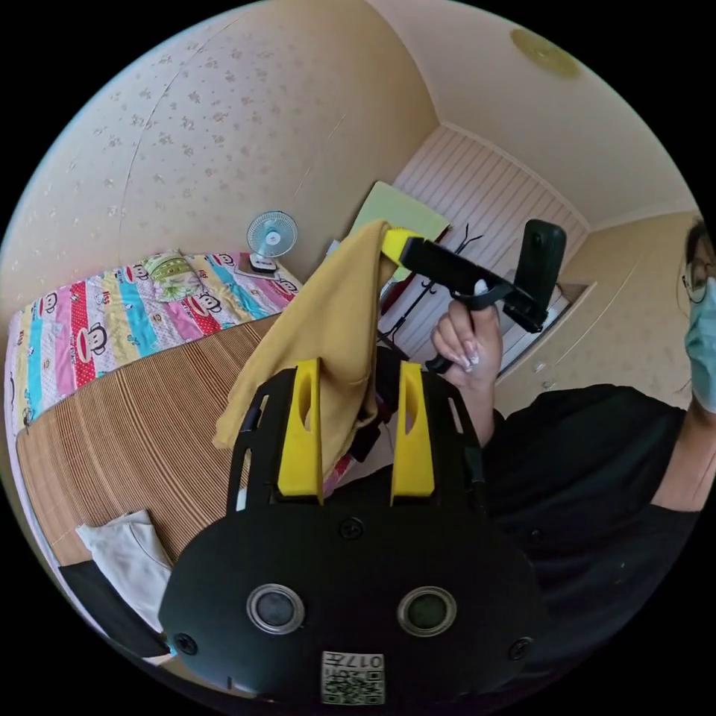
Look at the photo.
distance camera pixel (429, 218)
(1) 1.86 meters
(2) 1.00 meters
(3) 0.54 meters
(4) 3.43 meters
1
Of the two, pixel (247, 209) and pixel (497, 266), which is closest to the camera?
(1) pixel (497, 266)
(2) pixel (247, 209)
2
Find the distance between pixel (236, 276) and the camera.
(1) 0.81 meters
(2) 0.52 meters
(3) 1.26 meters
3
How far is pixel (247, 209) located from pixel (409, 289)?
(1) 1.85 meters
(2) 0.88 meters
1
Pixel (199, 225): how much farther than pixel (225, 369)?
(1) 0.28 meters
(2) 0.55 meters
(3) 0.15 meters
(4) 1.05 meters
3
